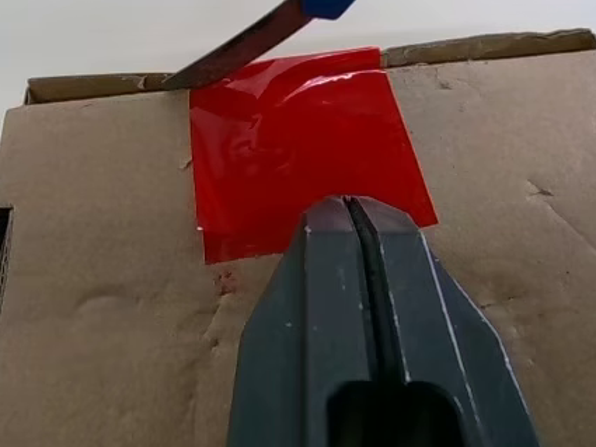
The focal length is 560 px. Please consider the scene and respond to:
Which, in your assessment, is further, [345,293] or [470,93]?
[470,93]

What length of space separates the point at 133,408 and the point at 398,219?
0.050m

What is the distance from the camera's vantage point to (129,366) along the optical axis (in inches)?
3.57

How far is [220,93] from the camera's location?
12.2 centimetres

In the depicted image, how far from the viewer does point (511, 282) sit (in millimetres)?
99

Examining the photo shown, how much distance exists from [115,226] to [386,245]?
55 millimetres

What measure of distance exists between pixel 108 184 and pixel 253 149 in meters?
0.029

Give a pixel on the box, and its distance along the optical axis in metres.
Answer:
(563, 265), 0.100 metres

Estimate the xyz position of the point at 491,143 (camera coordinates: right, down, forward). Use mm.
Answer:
(41, -17, 116)

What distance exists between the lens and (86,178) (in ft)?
0.363

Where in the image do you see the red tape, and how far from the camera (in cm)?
[305, 150], 11.4 cm

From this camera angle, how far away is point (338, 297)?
0.064 m

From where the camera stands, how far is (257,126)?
116 mm

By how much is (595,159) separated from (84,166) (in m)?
0.106

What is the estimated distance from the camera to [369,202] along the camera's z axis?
0.096 meters

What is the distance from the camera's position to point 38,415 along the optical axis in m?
0.086

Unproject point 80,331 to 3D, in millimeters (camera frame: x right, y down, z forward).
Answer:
(-36, 18, 94)

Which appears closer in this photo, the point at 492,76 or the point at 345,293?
the point at 345,293
